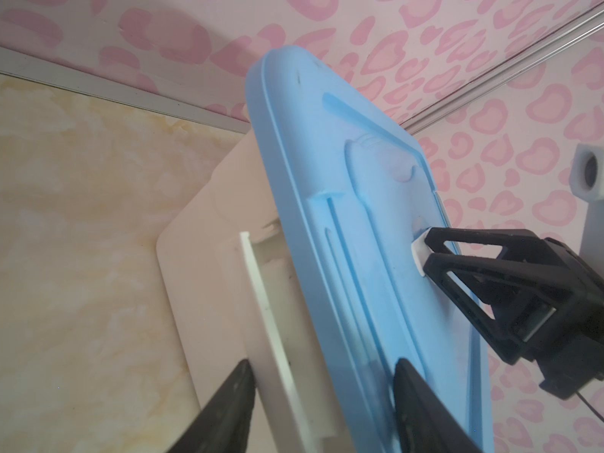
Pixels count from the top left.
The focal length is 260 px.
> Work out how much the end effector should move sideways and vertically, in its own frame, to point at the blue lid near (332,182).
0.6 cm right, then 5.7 cm up
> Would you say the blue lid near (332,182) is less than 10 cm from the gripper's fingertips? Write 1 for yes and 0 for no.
1
